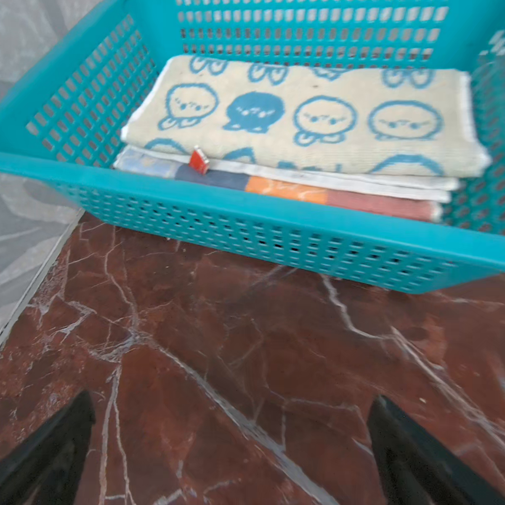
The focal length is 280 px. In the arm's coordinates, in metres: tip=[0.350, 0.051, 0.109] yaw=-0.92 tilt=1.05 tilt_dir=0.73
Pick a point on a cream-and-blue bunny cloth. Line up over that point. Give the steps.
Cream-and-blue bunny cloth: pixel (307, 118)
Where the gripper would land: (247, 432)
Gap right in the image ≈ 0.064 m
Gap up in the image ≈ 0.209 m
Image right, in the arm's axes = (cos(yaw), sin(yaw)) = (cos(-0.92), sin(-0.92)) = (0.606, -0.796)
Image up, in the arm's axes = (-sin(yaw), cos(yaw)) = (0.796, 0.606)
Move = gap right · image right + gap up · image up = 0.064 · (0.606, -0.796) + 0.209 · (0.796, 0.606) = (0.205, 0.076) m
New position = tip + move = (0.350, 0.051) + (0.205, 0.076) = (0.555, 0.127) m
Distance to move = √(0.205² + 0.076²) = 0.219 m
Lined up before the move (within 0.02 m)? 0.219 ≥ 0.02, so no
